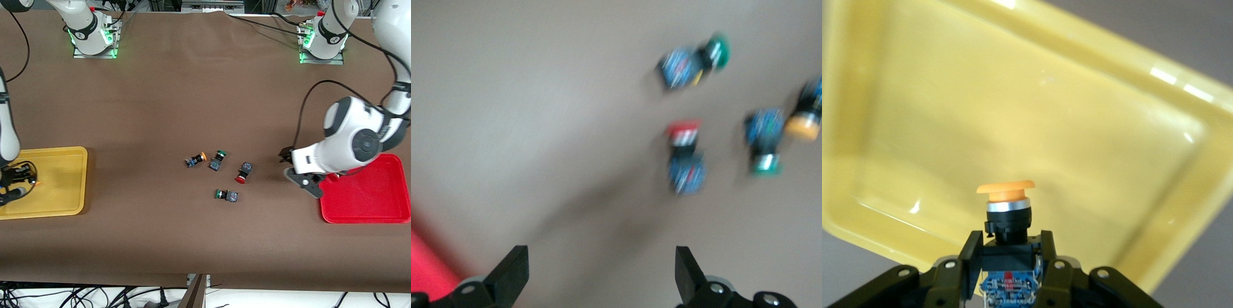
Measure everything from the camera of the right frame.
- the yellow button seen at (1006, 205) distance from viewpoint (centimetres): 14.8
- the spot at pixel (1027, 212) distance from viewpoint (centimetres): 15.3
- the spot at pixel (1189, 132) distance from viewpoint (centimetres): 20.7
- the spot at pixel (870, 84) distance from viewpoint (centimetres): 21.7
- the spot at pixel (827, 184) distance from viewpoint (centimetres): 23.4
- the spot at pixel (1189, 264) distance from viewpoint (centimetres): 24.5
